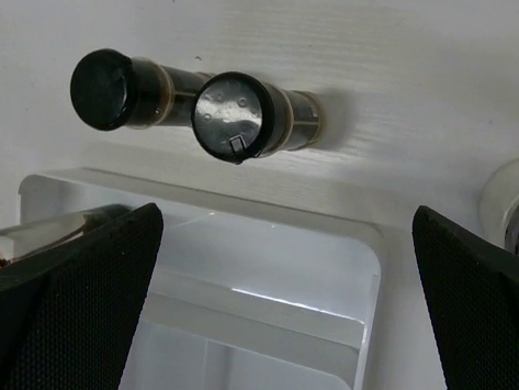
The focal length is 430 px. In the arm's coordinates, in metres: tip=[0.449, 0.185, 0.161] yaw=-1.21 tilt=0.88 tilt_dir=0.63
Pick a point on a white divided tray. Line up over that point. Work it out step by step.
White divided tray: pixel (252, 336)
Where the gripper would land: (360, 181)
Offset right in the picture ≈ -0.072 m
Offset up in the picture ≈ -0.109 m
Picture right, in the arm's axes = (cos(yaw), sin(yaw)) = (cos(-1.21), sin(-1.21)) = (0.353, -0.936)
Picture up, in the arm's axes = (-sin(yaw), cos(yaw)) = (0.936, 0.353)
Move = offset right * picture right + offset up * picture up = -0.072 * (0.353, -0.936) + (-0.109) * (0.936, 0.353) = (-0.127, 0.029) m
Goal = tip + move = (0.449, 0.185) + (-0.127, 0.029) = (0.322, 0.214) m
Length of the move = sqrt((-0.127)^2 + 0.029^2) = 0.130 m
Lined up to begin with (within 0.02 m)? 0.130 >= 0.02, so no
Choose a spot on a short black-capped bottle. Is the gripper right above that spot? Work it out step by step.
Short black-capped bottle: pixel (119, 90)
Where the gripper would land: (360, 181)
Offset right in the picture ≈ -0.100 m
Offset up in the picture ≈ 0.049 m
Picture right, in the arm's axes = (cos(yaw), sin(yaw)) = (cos(-1.21), sin(-1.21)) = (0.353, -0.936)
Picture up, in the arm's axes = (-sin(yaw), cos(yaw)) = (0.936, 0.353)
Move = offset right * picture right + offset up * picture up = -0.100 * (0.353, -0.936) + 0.049 * (0.936, 0.353) = (0.011, 0.111) m
Goal = tip + move = (0.449, 0.185) + (0.011, 0.111) = (0.460, 0.296) m
Length of the move = sqrt(0.011^2 + 0.111^2) = 0.112 m
Lined up (within 0.02 m)? 0.112 >= 0.02, so no
